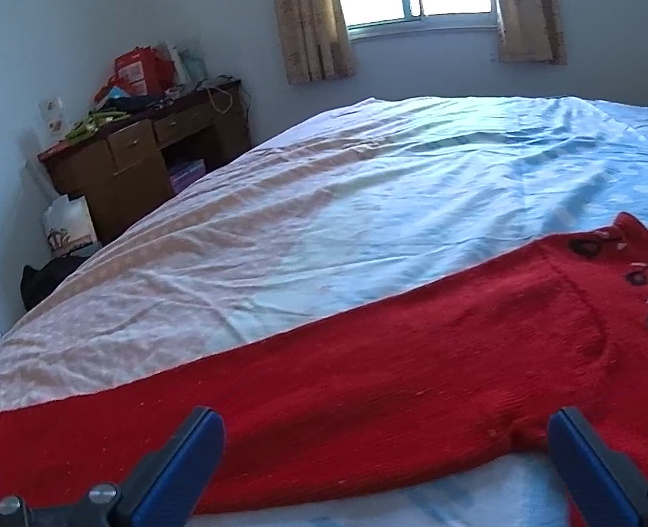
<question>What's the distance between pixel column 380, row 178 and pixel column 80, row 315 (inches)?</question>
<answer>About 15.9 inches.</answer>
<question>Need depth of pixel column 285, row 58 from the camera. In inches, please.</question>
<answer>Maybe 79.2 inches.</answer>
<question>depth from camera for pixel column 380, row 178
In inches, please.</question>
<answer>20.3 inches or so.</answer>
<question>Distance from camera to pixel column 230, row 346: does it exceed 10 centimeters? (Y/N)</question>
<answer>Y</answer>
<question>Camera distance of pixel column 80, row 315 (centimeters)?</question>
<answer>It's about 34.5 centimeters away.</answer>
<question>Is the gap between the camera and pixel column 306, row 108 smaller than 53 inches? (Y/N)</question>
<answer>N</answer>
